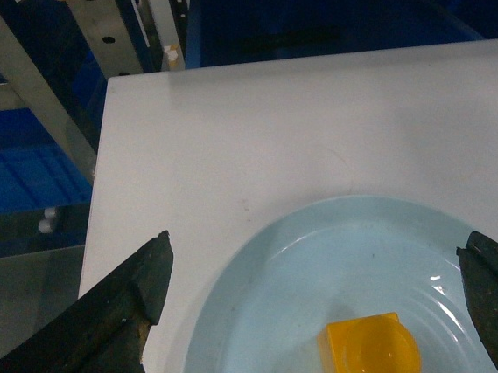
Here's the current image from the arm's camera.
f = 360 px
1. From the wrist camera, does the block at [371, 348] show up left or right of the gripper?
For alignment with the block at [371, 348], the direction of travel is right.
